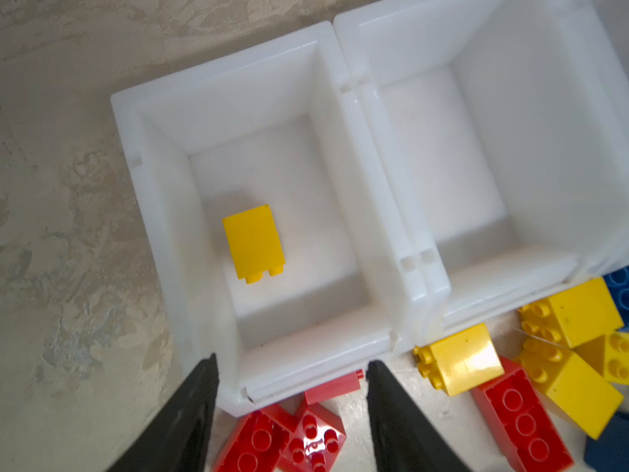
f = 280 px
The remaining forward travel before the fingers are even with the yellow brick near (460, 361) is 5.6 cm.
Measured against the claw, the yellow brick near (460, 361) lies right.
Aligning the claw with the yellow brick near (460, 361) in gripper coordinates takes 10.4 cm right and 6.6 cm down.
